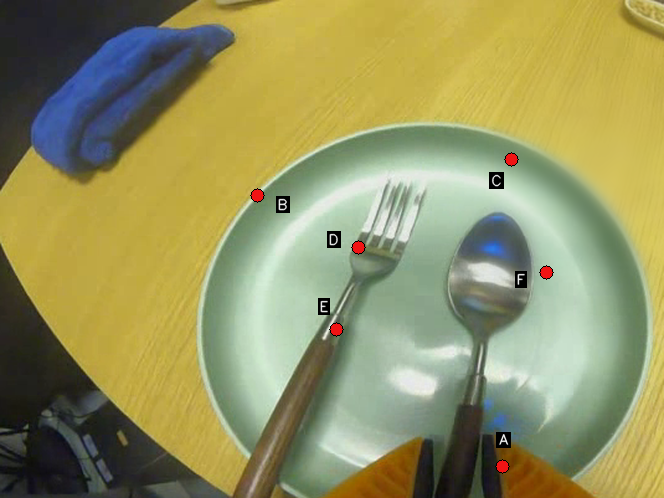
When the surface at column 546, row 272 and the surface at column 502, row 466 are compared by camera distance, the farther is the surface at column 546, row 272.
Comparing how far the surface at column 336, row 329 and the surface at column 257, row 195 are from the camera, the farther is the surface at column 257, row 195.
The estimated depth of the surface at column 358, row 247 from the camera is 7.8 inches.
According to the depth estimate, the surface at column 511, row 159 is 7.5 inches from the camera.
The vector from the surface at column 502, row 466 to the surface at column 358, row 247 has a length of 5.1 inches.
